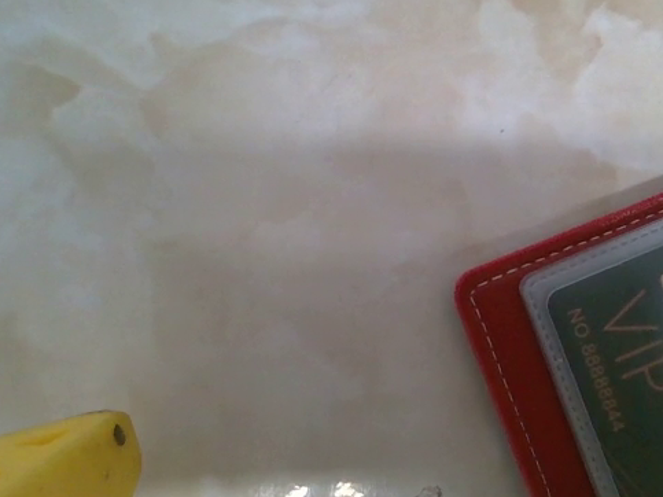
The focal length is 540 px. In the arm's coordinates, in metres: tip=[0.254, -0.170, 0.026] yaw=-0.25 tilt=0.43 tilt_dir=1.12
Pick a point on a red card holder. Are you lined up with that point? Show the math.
Red card holder: pixel (490, 304)
Spot straight below the gripper: (398, 413)
Gap right in the image: about 0.017 m
Gap up in the image: about 0.023 m
Image right, in the arm's axes = (cos(yaw), sin(yaw)) = (cos(-0.25), sin(-0.25)) = (0.969, -0.247)
Image up, in the arm's axes = (-sin(yaw), cos(yaw)) = (0.247, 0.969)
Move = gap right * image right + gap up * image up = 0.017 * (0.969, -0.247) + 0.023 * (0.247, 0.969) = (0.022, 0.018) m
New position = tip + move = (0.254, -0.170) + (0.022, 0.018) = (0.276, -0.152) m
Length of the move = sqrt(0.022^2 + 0.018^2) = 0.028 m
Lined up (within 0.02 m)? 0.028 >= 0.02, so no
